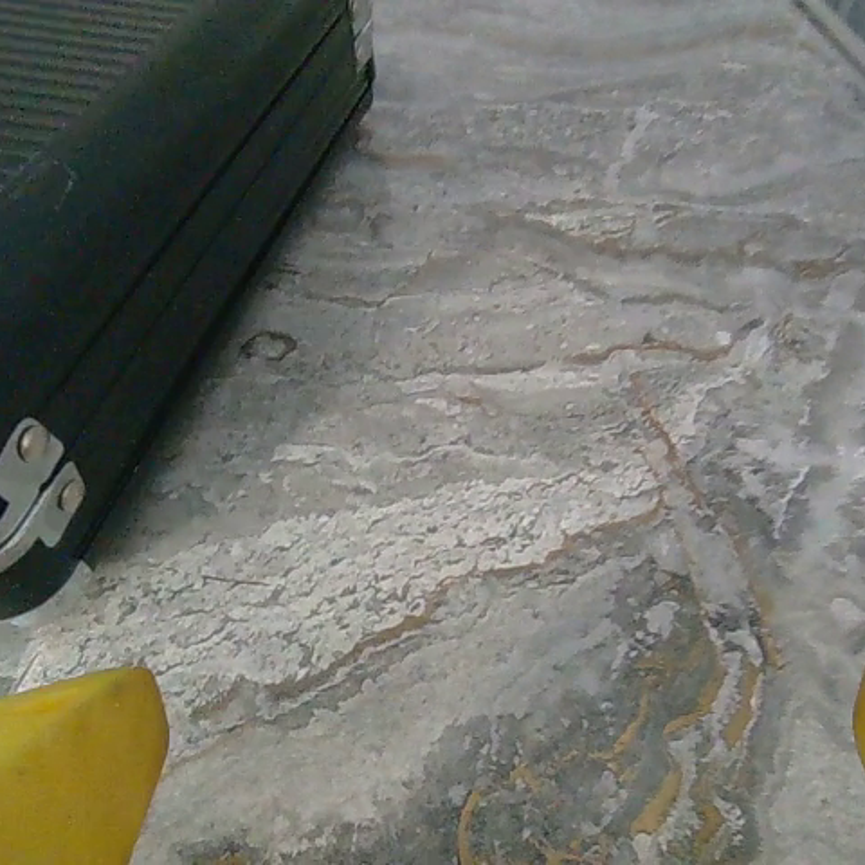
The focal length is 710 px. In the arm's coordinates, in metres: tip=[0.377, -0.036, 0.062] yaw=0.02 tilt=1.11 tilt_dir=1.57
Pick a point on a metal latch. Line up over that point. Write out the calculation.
Metal latch: pixel (42, 494)
Going straight down, the gripper lands at: (502, 778)
Error right in the image ≈ -0.079 m
Error up in the image ≈ 0.037 m
Image right, in the arm's axes = (cos(yaw), sin(yaw)) = (cos(0.02), sin(0.02)) = (1.000, 0.020)
Image up, in the arm's axes = (-sin(yaw), cos(yaw)) = (-0.020, 1.000)
Move = error right × image right + error up × image up = -0.079 × (1.000, 0.020) + 0.037 × (-0.020, 1.000) = (-0.080, 0.035) m
Goal = tip + move = (0.377, -0.036) + (-0.080, 0.035) = (0.297, -0.001) m
Distance to move = √((-0.080)² + 0.035²) = 0.087 m
Lined up to begin with (within 0.02 m)? 0.087 ≥ 0.02, so no
